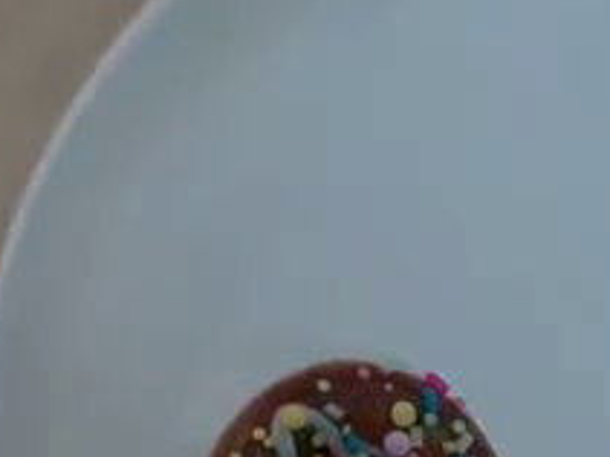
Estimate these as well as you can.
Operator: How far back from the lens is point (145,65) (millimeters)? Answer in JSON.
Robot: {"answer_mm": 139}
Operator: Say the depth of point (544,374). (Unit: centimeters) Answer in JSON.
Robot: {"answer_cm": 14.9}
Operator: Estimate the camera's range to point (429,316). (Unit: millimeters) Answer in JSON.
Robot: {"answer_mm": 145}
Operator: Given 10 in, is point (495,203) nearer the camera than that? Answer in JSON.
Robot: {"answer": true}
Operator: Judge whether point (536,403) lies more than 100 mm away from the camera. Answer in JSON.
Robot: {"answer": true}
